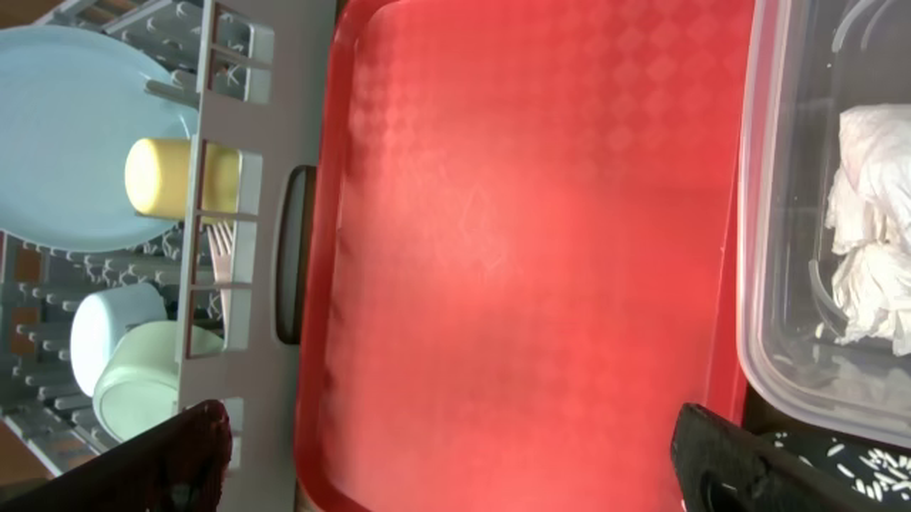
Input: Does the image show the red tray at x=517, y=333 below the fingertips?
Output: No
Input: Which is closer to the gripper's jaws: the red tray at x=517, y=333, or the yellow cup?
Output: The red tray
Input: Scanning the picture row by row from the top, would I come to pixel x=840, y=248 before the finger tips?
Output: Yes
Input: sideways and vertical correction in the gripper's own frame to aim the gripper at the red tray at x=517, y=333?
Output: Right by 39 mm, down by 88 mm
